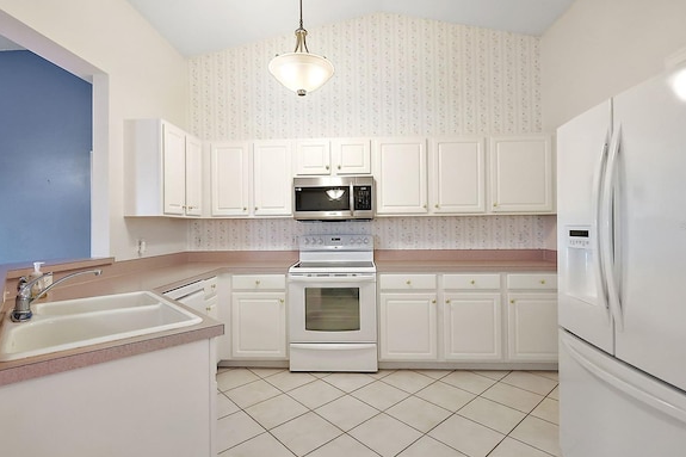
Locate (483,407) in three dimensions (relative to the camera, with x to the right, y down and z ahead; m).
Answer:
(0.95, 1.21, 2.22)

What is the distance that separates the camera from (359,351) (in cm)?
272

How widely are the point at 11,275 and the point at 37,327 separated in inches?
28.7

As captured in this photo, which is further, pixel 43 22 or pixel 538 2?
pixel 538 2

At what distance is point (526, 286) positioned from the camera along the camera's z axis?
108 inches

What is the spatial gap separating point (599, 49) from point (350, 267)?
2.53 metres

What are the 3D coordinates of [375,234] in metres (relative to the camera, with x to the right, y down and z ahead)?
(0.33, 0.06, 3.34)

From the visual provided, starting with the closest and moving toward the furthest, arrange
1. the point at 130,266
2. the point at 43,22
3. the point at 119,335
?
1. the point at 119,335
2. the point at 43,22
3. the point at 130,266

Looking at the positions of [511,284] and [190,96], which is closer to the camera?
[511,284]

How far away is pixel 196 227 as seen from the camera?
347cm

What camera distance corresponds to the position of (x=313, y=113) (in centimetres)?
338

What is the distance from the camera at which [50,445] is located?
0.87 meters

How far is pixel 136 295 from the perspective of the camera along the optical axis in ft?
5.46

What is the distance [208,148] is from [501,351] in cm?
321

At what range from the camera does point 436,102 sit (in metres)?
3.31

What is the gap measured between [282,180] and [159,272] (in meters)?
1.30

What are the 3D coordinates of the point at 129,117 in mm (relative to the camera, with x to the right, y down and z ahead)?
(-1671, -867, 2527)

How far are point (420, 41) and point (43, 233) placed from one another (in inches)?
158

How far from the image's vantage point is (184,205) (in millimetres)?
2796

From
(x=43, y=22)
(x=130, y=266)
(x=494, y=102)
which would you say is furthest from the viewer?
(x=494, y=102)

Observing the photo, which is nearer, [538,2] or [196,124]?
[538,2]

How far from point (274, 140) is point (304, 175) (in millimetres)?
458

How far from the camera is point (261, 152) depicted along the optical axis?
10.2 ft
